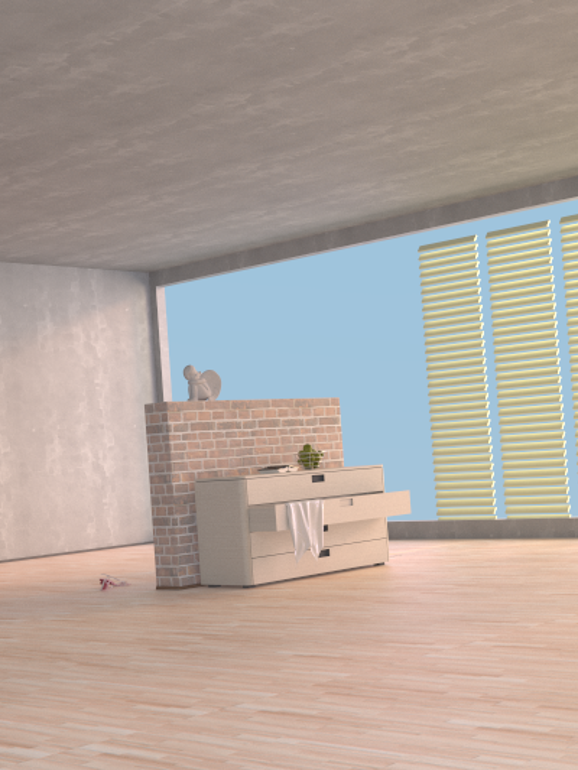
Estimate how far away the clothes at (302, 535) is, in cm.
701.8
